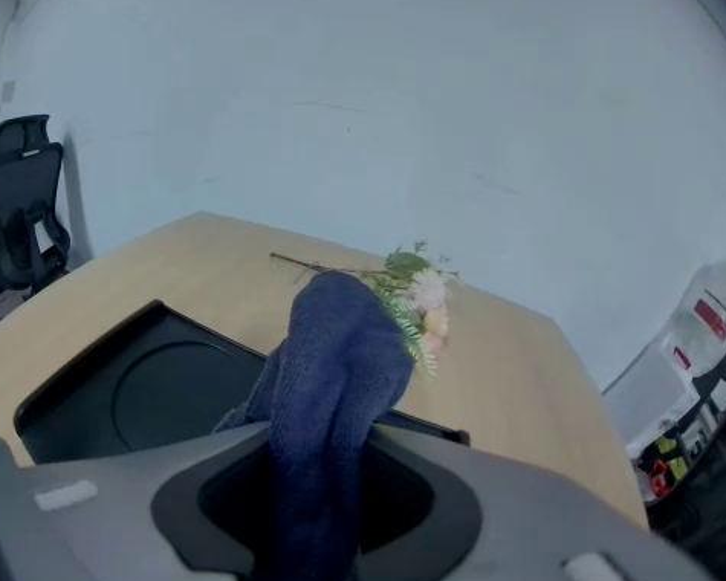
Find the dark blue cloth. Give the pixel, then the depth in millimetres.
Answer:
(329, 422), 77 mm
